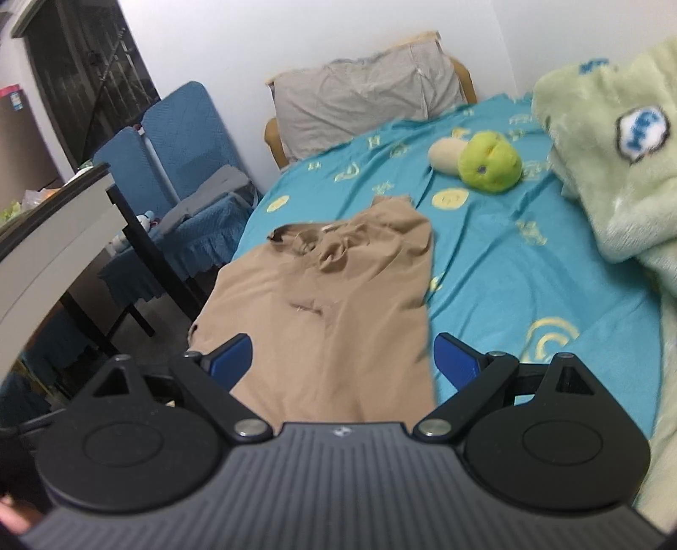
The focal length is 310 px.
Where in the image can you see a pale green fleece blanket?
(613, 169)

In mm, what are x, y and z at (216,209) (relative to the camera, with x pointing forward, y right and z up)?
(1017, -440, 189)

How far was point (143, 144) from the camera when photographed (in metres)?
1.233

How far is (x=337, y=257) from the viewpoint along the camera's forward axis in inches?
16.46

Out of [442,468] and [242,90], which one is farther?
[242,90]

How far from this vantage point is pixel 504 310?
0.966 feet

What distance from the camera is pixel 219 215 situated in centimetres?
102.9

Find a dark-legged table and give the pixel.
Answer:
[55, 236]

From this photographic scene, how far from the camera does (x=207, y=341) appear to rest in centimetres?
44.7

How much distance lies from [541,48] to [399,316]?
1124 millimetres

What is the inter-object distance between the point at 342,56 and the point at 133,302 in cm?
138.4

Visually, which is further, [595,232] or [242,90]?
[242,90]

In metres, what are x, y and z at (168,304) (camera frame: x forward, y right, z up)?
(1.470, -0.923, -0.214)

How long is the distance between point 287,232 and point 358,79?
71.3cm

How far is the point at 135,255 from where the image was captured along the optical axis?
1073 mm

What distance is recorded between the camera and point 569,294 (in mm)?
289

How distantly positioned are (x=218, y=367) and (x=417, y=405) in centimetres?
19.8

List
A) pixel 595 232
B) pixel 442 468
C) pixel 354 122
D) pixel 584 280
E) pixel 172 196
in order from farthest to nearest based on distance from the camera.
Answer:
pixel 172 196
pixel 354 122
pixel 584 280
pixel 595 232
pixel 442 468

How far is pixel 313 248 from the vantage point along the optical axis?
471 millimetres
